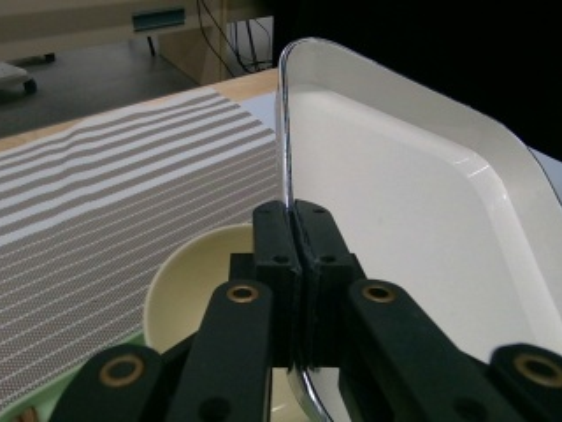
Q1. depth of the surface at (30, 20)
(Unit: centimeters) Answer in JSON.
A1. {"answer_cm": 113.3}

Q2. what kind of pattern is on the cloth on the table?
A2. it has grey-brown and white stripes, wide in one part and thin in another.

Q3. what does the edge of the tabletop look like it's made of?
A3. light-coloured wood

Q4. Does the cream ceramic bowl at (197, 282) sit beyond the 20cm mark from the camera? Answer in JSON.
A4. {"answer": true}

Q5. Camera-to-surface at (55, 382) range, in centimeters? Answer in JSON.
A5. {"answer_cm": 21.2}

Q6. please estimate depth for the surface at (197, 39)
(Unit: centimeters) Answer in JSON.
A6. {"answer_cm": 166.0}

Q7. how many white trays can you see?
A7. there's just one white tray.

